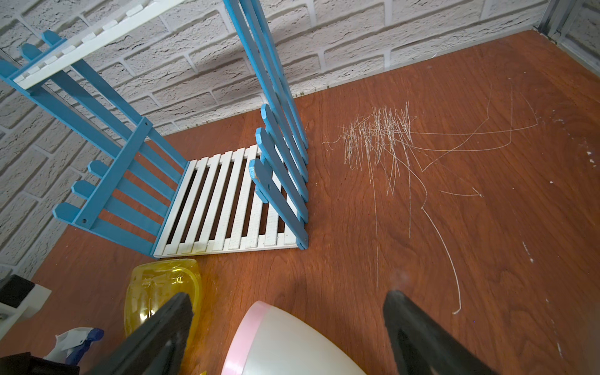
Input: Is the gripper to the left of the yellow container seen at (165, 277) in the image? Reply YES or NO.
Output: NO
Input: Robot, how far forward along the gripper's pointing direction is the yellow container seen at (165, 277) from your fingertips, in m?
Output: 0.140
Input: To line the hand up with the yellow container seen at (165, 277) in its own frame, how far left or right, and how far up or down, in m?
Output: left by 0.171, then down by 0.148
